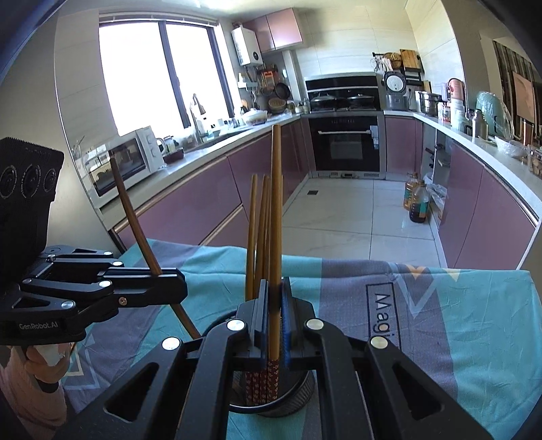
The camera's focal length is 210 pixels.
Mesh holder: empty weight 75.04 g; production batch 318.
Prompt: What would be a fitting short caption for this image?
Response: Gripper over wooden sticks in a kitchen

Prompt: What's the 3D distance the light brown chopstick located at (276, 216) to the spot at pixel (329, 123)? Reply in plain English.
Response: 7.4 ft

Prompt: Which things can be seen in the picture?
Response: There are wooden sticks, a dark mesh holder, a patterned cloth, a black gripper, a microwave, an oven, purple cabinets, bottles and a window.

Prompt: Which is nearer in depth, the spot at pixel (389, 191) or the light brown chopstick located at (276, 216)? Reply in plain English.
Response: The light brown chopstick located at (276, 216), I think.

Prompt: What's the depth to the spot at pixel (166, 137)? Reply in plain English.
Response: I'd say 4.2 ft.

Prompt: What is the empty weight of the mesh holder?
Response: The mesh holder weighs 75.04 g when empty.

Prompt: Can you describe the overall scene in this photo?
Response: A black gripper is reaching over a table covered with a patterned cloth, where a dark mesh holder contains several wooden sticks. Behind it is a kitchen with purple cabinets, pale countertops, a built-in oven and a tiled floor. Bright light comes in through a window on the left.

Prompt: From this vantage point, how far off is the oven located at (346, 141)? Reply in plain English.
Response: Close to 6.6 ft.

